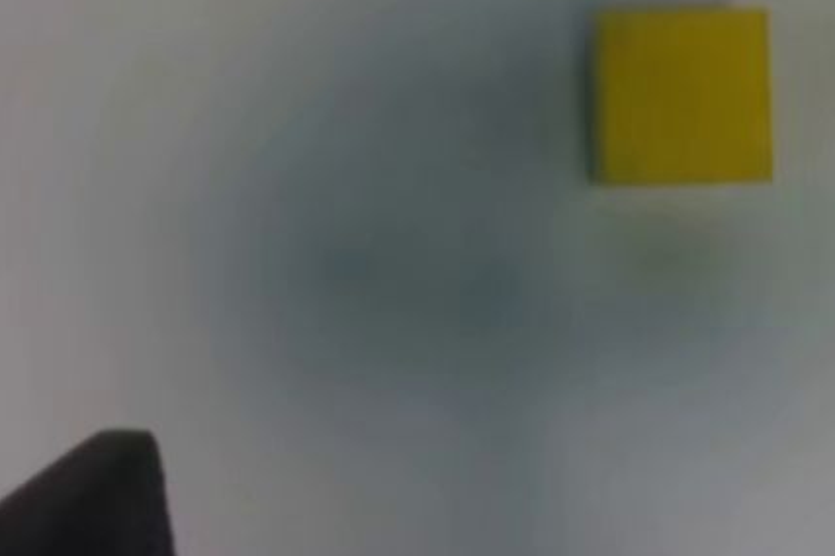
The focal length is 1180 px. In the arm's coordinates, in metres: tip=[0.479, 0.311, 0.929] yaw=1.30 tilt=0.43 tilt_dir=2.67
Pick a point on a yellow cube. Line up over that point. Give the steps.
Yellow cube: pixel (683, 73)
Going straight down, the gripper lands at: (543, 304)
Error right in the image ≈ 0.031 m
Error up in the image ≈ 0.055 m
Image right, in the arm's axes = (cos(yaw), sin(yaw)) = (cos(1.30), sin(1.30)) = (0.267, 0.964)
Image up, in the arm's axes = (-sin(yaw), cos(yaw)) = (-0.964, 0.267)
Move = error right × image right + error up × image up = 0.031 × (0.267, 0.964) + 0.055 × (-0.964, 0.267) = (-0.045, 0.045) m
New position = tip + move = (0.479, 0.311) + (-0.045, 0.045) = (0.434, 0.356) m
Length of the move = √((-0.045)² + 0.045²) = 0.064 m
Lined up already (within 0.02 m)? 0.064 ≥ 0.02, so no
